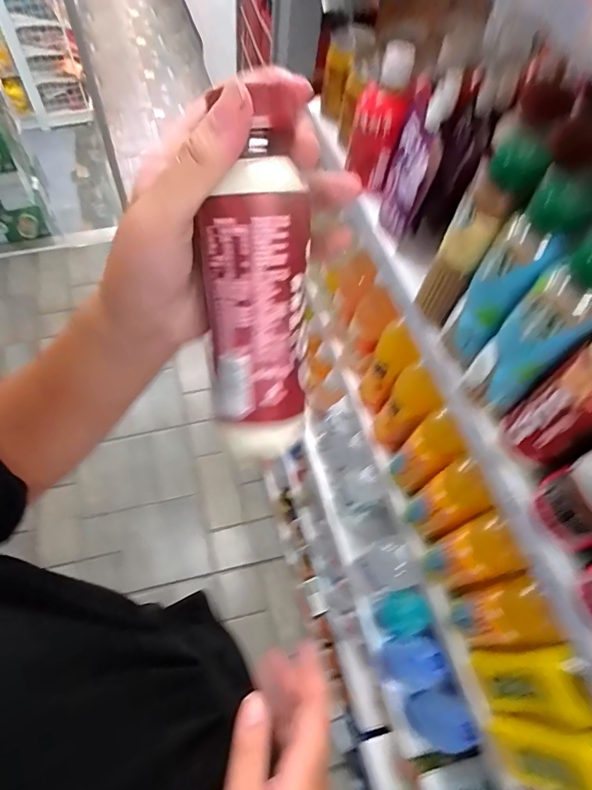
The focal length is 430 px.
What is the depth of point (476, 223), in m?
0.36
